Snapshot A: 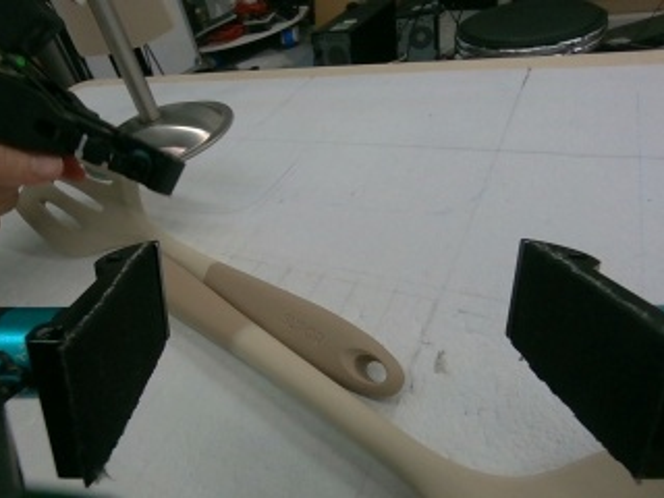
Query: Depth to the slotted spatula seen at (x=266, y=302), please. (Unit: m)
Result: 0.199 m
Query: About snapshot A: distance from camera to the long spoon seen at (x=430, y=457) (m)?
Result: 0.147 m
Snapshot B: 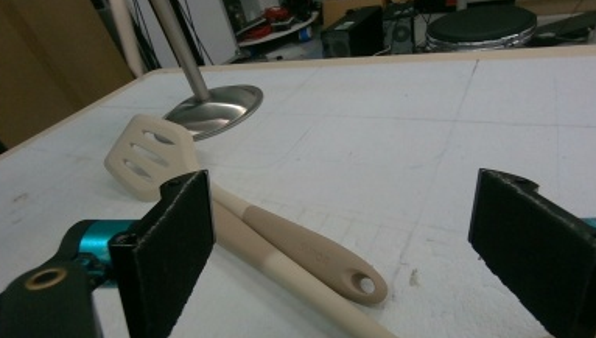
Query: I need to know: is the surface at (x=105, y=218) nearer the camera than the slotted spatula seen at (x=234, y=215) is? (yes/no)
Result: No
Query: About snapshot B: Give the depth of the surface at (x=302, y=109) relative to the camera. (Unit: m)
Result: 0.382 m
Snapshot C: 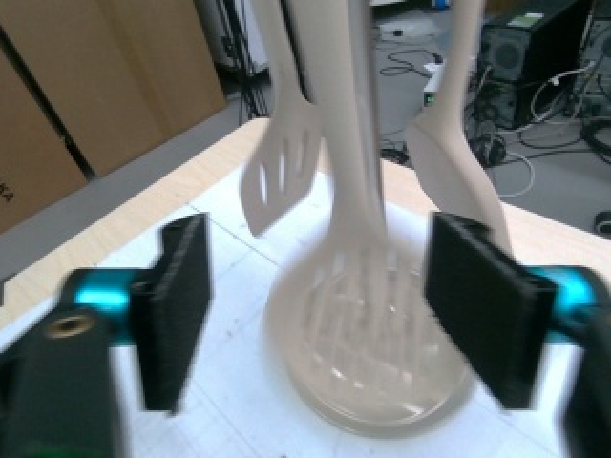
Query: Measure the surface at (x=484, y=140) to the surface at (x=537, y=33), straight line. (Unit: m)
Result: 0.348 m
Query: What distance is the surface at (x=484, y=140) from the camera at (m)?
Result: 1.475 m
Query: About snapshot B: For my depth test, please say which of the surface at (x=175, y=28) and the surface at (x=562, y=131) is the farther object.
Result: The surface at (x=175, y=28)
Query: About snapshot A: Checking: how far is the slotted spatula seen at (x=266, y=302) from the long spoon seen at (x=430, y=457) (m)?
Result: 0.091 m
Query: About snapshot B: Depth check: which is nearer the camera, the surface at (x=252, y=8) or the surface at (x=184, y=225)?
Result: The surface at (x=184, y=225)
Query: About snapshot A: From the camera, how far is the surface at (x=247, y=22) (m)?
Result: 2.611 m
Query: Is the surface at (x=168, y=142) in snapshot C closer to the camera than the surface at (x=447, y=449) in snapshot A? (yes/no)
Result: No
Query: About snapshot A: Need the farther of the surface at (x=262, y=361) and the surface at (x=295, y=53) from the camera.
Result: The surface at (x=295, y=53)
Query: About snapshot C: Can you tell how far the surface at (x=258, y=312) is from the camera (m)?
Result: 0.366 m
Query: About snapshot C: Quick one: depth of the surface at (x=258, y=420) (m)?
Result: 0.297 m
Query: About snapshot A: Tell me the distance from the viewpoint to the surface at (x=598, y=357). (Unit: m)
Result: 0.080 m
